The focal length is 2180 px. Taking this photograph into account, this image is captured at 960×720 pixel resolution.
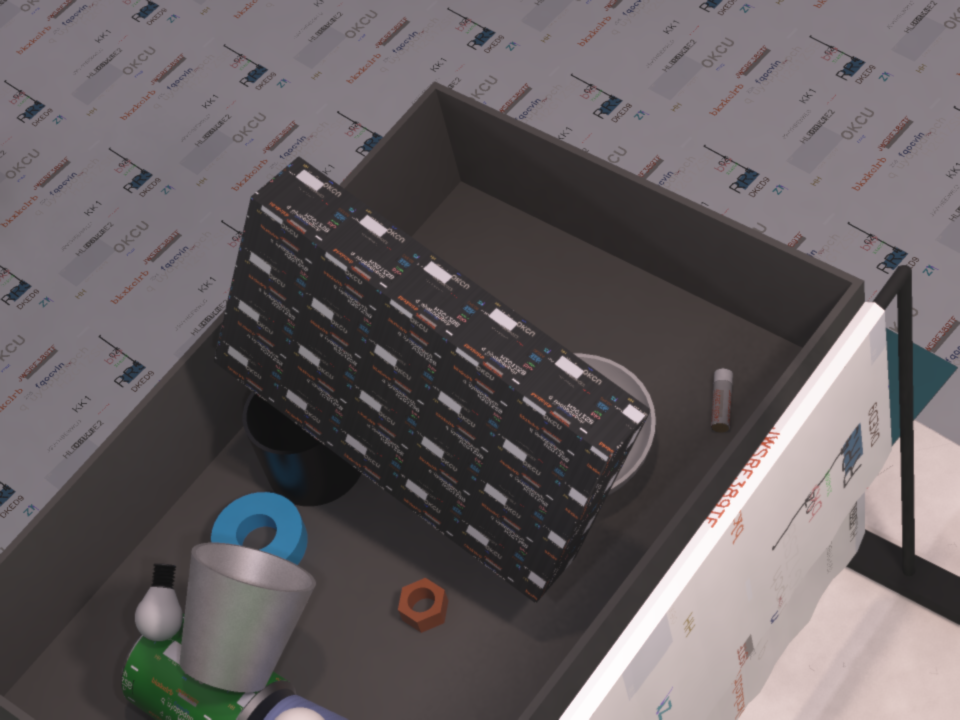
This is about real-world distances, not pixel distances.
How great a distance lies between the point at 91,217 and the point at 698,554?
1980 mm

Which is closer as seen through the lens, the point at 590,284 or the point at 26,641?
the point at 26,641

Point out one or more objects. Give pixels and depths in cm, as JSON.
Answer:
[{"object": "nut", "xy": [417, 595], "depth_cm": 160.9}, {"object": "bulb", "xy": [160, 606], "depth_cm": 152.6}]

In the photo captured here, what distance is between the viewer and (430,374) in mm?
1438

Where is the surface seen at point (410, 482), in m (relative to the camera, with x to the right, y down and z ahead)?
(-0.049, 0.086, 1.528)

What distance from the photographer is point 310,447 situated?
1619 millimetres

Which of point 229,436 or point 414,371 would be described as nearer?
point 414,371

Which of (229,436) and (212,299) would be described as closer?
(229,436)

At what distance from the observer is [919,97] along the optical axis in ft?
9.488

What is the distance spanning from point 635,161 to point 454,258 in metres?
1.153

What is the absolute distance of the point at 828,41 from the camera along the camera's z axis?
297.5cm

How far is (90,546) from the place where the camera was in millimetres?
1635

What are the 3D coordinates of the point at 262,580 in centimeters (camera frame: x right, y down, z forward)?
(-15.3, 15.5, 153.0)

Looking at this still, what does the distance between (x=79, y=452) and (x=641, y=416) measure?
151.7 centimetres

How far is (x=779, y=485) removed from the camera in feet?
4.009

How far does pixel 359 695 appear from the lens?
1578 millimetres

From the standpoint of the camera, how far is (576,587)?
159.9 cm

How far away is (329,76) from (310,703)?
67.16 inches
